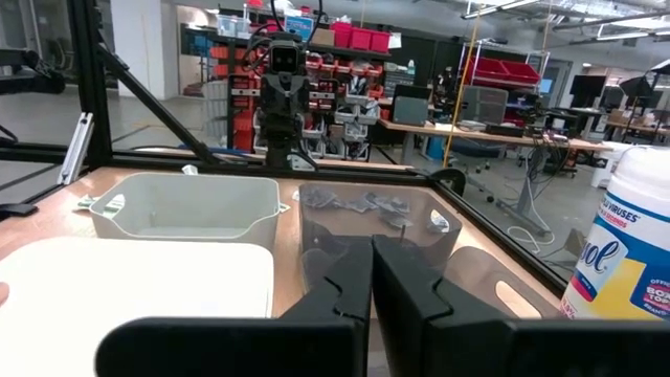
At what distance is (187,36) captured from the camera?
4343mm

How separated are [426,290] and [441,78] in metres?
4.01

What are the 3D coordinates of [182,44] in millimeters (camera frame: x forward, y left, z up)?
(4387, 2002, 1916)

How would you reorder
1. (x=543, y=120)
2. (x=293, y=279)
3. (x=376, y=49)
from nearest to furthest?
(x=293, y=279), (x=376, y=49), (x=543, y=120)

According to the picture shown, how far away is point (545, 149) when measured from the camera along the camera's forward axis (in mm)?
3001

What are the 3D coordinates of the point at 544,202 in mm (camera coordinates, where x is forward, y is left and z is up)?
(3354, -2097, -118)

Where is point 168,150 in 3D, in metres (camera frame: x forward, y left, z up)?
(0.860, 0.429, 0.104)

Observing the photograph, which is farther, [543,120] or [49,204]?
[543,120]

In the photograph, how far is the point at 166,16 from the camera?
424.3 cm

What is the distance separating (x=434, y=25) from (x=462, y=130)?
2108 millimetres

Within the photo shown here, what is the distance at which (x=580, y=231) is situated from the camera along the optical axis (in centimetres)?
260.9

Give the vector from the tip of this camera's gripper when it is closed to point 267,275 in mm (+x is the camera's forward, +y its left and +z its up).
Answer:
(170, 67, -52)

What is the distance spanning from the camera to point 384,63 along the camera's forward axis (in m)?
2.61

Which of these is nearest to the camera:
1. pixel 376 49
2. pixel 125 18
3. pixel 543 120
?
pixel 376 49

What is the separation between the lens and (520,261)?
1.645 feet

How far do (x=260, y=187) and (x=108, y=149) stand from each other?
45.9cm

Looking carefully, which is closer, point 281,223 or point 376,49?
point 281,223

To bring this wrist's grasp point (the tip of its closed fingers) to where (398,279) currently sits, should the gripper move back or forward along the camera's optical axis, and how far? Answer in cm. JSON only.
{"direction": "back", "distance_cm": 3.5}

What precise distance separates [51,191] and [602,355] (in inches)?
31.37

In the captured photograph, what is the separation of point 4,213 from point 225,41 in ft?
7.63

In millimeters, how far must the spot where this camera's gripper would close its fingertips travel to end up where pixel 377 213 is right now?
490

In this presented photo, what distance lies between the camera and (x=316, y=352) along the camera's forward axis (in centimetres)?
3.5

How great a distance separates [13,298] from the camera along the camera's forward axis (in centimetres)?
25.8

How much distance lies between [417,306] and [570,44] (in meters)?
5.59

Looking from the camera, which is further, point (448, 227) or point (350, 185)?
point (350, 185)

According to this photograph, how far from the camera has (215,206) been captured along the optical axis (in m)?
0.52

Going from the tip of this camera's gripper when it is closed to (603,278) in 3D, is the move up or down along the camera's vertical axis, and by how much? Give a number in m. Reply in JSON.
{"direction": "down", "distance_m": 0.043}
